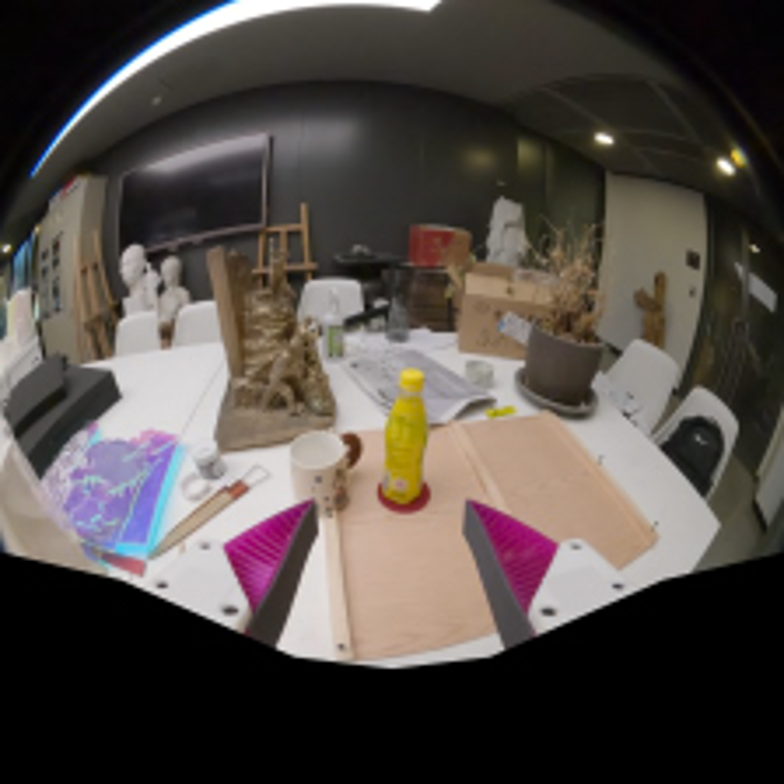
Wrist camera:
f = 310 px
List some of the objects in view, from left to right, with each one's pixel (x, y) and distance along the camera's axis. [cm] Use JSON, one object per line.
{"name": "white plaster bust", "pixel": [173, 299], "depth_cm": 185.2}
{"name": "brown rock sculpture", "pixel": [278, 386], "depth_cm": 61.4}
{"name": "white mug", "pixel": [320, 460], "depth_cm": 48.3}
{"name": "yellow bottle", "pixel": [407, 421], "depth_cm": 40.1}
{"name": "wooden board", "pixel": [414, 586], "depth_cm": 35.3}
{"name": "cardboard box", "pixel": [428, 243], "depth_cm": 204.3}
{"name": "newspaper", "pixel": [446, 393], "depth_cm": 77.9}
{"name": "cardboard box", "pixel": [491, 288], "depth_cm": 96.8}
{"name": "gray plant pot", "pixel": [558, 369], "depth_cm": 70.1}

